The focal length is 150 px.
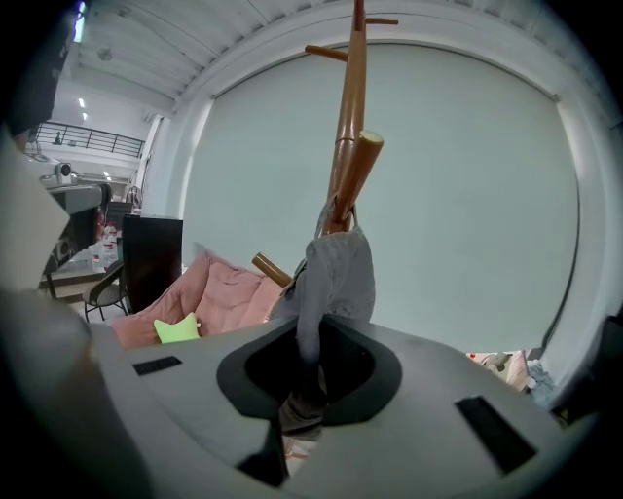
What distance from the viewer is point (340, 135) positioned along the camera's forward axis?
0.151m

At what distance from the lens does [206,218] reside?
47.07 inches

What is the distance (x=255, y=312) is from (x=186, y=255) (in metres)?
1.418

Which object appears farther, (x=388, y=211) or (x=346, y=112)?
(x=388, y=211)

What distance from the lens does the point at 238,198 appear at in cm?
100.9

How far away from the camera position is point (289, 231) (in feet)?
2.787

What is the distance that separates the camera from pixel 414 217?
23.86 inches

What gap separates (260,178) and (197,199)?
0.922m

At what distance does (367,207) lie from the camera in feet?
2.241

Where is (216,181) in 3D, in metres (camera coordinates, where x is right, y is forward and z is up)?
(-0.861, 1.127, 0.570)

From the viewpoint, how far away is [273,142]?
0.876 metres

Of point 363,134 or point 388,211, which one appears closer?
point 363,134

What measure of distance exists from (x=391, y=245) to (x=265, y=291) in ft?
2.176

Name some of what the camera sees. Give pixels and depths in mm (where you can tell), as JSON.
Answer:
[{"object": "upward-slanting peg", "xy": [358, 165], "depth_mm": 104}, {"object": "grey cloth", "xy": [336, 273]}]

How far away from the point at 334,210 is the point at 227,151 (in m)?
1.446

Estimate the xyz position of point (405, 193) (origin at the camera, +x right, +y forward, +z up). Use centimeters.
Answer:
(44.1, 61.2, 24.6)

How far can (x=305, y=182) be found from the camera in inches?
31.41
